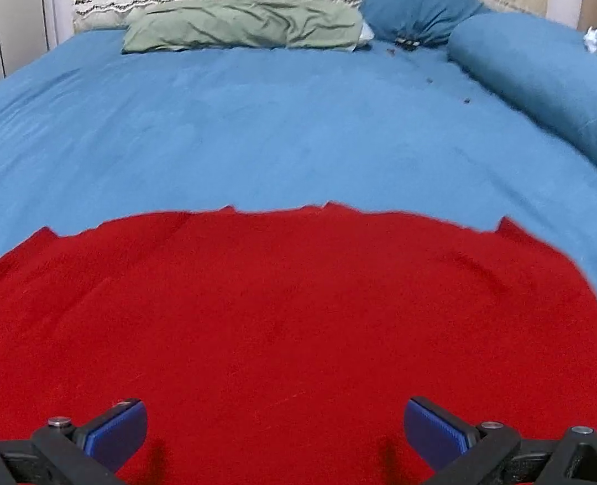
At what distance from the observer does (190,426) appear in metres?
0.17

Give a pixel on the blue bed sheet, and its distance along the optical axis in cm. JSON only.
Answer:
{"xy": [258, 124], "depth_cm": 48.9}

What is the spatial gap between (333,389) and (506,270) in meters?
0.17

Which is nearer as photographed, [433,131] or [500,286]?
[500,286]

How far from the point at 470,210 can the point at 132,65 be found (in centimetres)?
74.5

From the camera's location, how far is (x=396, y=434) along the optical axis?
0.17 m

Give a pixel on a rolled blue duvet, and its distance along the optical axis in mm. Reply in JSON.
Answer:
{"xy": [583, 90], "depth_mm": 534}

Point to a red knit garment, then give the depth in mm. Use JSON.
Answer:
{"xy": [269, 328], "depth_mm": 219}

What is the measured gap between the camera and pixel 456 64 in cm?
98.4

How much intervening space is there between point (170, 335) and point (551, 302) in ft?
0.83

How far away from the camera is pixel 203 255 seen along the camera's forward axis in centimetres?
26.5

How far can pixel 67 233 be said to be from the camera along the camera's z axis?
11.45 inches

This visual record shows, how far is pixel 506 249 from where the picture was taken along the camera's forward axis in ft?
0.97

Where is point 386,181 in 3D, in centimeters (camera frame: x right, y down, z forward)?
(8.4, -5.9, 38.8)

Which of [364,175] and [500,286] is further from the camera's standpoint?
[364,175]

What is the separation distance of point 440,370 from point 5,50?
1406 millimetres

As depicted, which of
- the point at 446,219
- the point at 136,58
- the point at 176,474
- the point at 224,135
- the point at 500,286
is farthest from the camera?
the point at 136,58

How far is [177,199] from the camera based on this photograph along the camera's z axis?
336 mm

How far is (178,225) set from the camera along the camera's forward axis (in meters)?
0.29

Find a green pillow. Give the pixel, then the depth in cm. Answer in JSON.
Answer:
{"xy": [241, 27], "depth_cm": 93.9}

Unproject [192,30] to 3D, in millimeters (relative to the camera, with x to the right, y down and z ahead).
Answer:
(-254, -549, 928)
